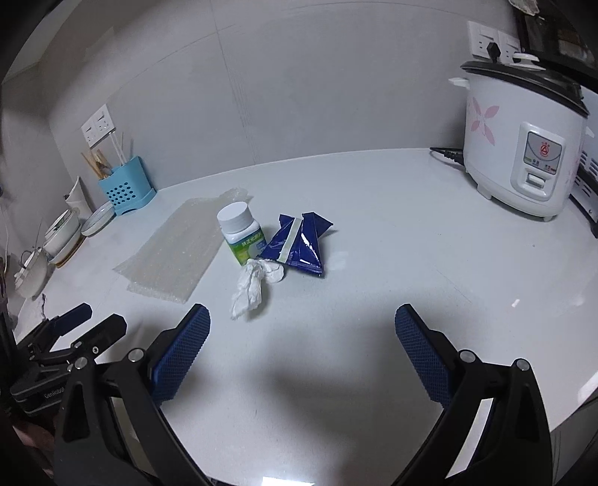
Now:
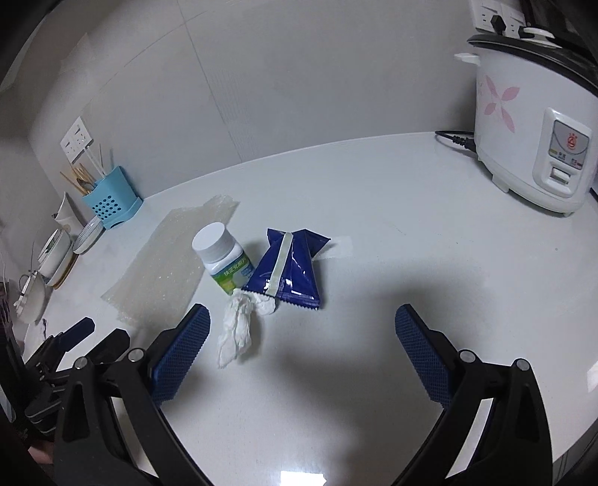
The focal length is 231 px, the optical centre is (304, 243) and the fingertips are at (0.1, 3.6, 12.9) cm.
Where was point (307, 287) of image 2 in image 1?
[312, 258]
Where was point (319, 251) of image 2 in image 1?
[323, 233]
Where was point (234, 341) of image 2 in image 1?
[247, 296]
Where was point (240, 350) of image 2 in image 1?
[252, 304]
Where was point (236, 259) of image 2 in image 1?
[253, 232]
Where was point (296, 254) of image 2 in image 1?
[305, 232]
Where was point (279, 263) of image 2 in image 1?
[289, 239]
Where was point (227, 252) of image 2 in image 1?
[246, 226]
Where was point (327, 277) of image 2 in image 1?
[328, 255]
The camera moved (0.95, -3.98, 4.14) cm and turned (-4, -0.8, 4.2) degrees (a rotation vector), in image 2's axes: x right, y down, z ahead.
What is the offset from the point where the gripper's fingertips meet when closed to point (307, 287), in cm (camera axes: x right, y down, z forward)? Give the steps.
Same point in image 1: (312, 258)
Lens distortion: small
With the camera's turn undone = (312, 258) rotated by (4, 0.8, -4.2) degrees = (316, 241)
Shift in y = 241 - 287 = -46 px
Pixels from centre = 241 - 243 = -2 px
Depth = (focal length * move down - pixels from centre * move ahead) / shift = (231 * (-3.98) - (-2) * 4.14) / (-46) = (-919.38 - (-8.28)) / (-46) = -911.1 / (-46) = 19.8 cm
Right of the camera = (x - centre x) * depth / focal length = (307 - 304) * 19.8 / 231 = 0.3 cm
Down from the camera = (y - centre y) * depth / focal length = (287 - 243) * 19.8 / 231 = 3.8 cm
Offset = (right, down, depth) - fingertips = (0.3, 3.8, 19.8) - (0.1, 3.6, 12.9) = (0.2, 0.2, 6.9) cm
Would the fingertips close on that exact spot? no
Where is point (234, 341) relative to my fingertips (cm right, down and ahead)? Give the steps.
Same point in image 1: (247, 296)
Lens distortion: too large to triangulate
Estimated depth ~ 16.8 cm
Right of the camera ~ -5.6 cm
Down from the camera ~ 7.8 cm
Offset = (right, down, depth) - fingertips = (-5.6, 7.8, 16.8) - (0.1, 3.6, 12.9) = (-5.7, 4.2, 3.9) cm
Would the fingertips close on that exact spot? no
